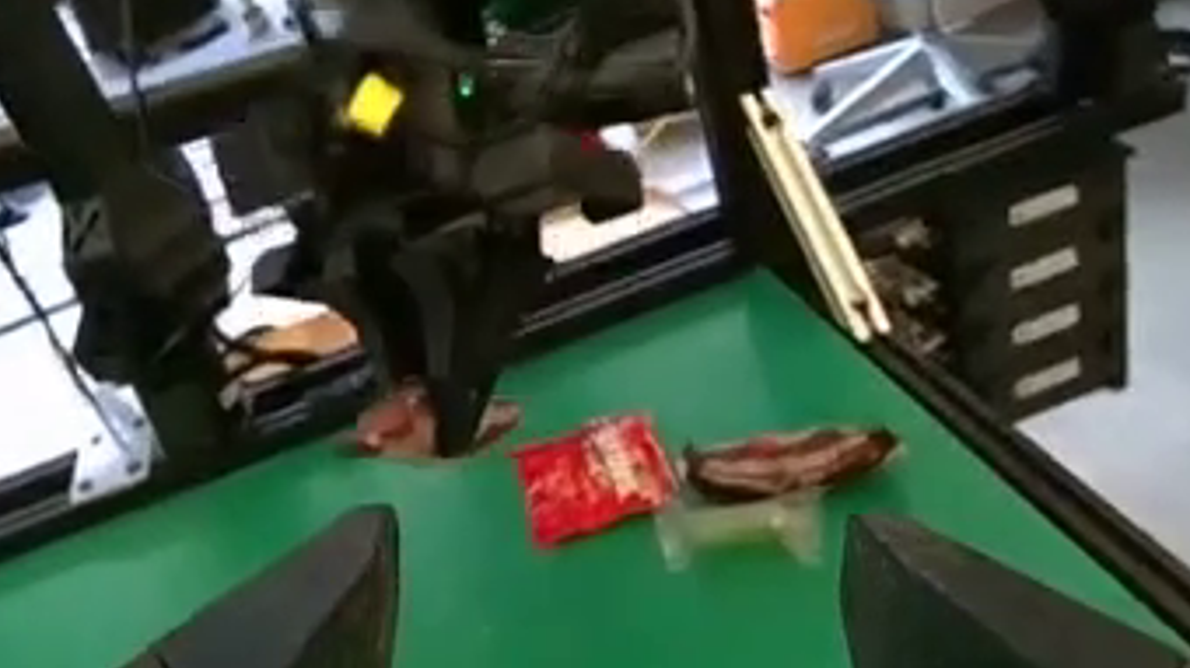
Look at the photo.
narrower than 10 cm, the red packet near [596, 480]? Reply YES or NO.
YES.
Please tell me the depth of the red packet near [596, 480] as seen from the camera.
Roughly 54.9 cm.
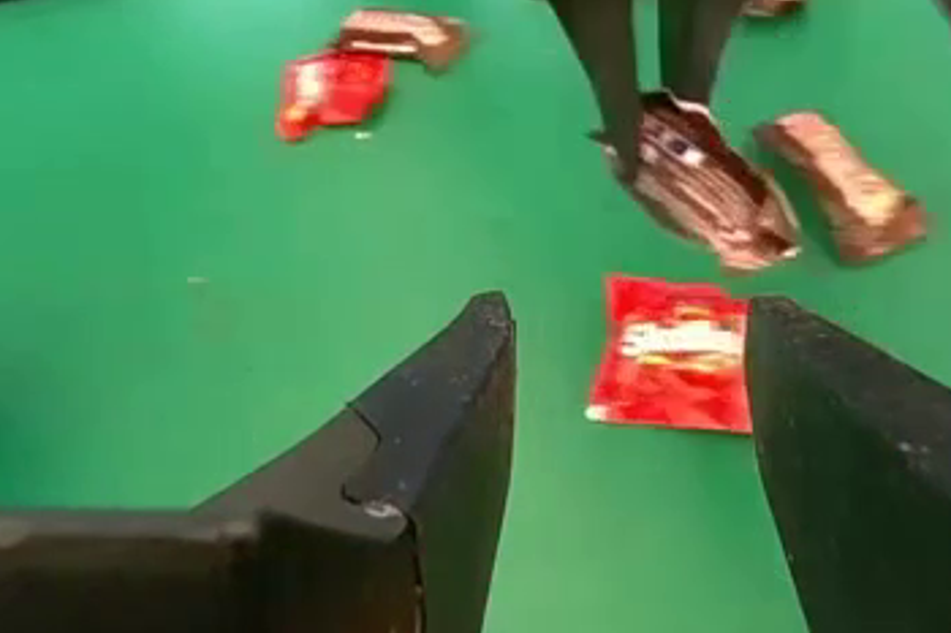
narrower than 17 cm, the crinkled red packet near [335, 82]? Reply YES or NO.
YES.
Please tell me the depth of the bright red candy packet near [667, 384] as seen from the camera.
Roughly 37.0 cm.
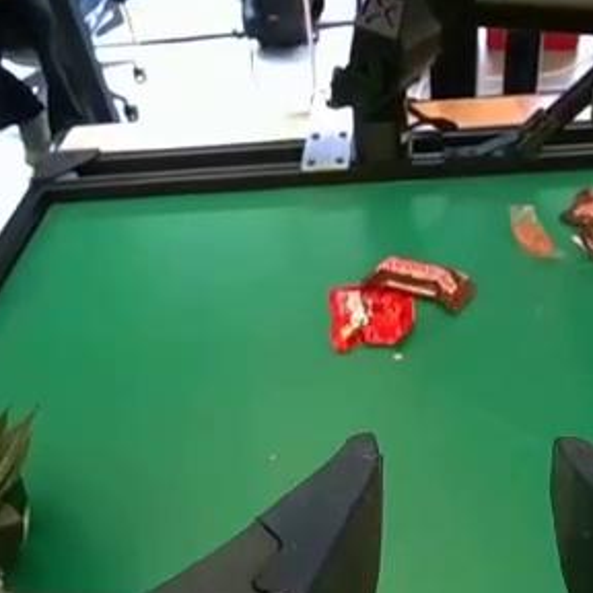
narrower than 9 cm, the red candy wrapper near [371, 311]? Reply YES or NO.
YES.
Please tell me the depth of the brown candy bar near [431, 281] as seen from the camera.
Roughly 55.2 cm.
